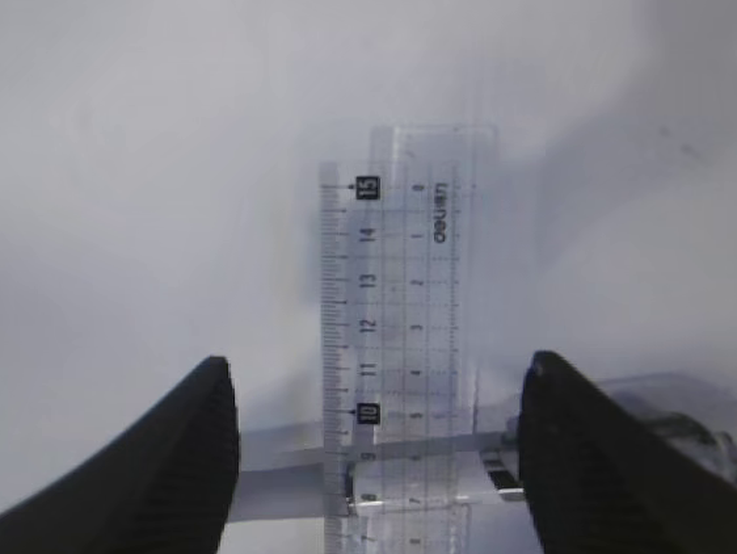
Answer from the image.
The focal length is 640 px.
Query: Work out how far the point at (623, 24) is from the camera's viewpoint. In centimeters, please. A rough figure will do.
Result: 14
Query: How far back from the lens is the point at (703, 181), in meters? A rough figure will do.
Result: 0.14
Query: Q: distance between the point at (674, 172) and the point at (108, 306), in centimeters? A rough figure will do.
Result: 14
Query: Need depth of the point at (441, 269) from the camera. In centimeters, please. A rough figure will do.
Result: 14
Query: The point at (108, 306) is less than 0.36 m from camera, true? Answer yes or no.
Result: yes
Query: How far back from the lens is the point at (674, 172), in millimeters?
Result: 143
